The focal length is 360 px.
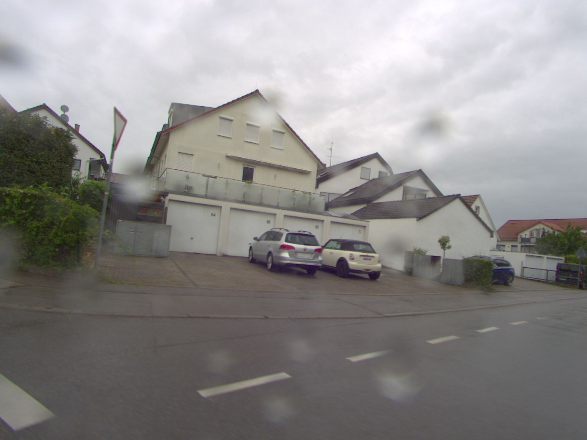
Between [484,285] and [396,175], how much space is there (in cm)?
2066

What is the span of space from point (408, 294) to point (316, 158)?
1601 centimetres

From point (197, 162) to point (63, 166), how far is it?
35.4 feet

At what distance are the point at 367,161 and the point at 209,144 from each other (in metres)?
19.2

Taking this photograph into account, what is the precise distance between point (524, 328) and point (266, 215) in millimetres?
12536

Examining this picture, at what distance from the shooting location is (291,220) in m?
18.9

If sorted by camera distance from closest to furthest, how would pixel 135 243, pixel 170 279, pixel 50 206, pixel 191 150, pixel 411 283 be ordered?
pixel 50 206, pixel 170 279, pixel 135 243, pixel 411 283, pixel 191 150

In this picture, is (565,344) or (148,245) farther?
(148,245)

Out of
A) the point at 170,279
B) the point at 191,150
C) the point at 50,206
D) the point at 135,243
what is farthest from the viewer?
the point at 191,150

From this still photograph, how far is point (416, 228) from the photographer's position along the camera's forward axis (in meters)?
19.6

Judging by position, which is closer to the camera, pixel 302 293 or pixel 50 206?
pixel 50 206

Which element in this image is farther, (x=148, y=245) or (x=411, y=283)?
(x=411, y=283)

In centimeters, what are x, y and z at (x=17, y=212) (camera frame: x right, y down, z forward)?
(-510, -13, 689)

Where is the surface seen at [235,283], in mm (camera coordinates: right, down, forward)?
(-1427, 1526, 8952)

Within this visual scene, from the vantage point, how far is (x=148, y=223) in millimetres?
13277

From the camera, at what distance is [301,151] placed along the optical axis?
25.1 metres

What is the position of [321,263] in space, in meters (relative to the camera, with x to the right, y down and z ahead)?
(0.98, 1.43, 12.43)

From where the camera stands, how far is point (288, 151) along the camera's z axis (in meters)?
24.7

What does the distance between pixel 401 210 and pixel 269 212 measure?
9328 millimetres

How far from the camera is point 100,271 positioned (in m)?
8.31

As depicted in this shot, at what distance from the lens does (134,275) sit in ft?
28.1

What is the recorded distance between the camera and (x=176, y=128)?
2157 cm

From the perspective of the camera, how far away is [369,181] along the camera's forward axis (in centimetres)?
3727
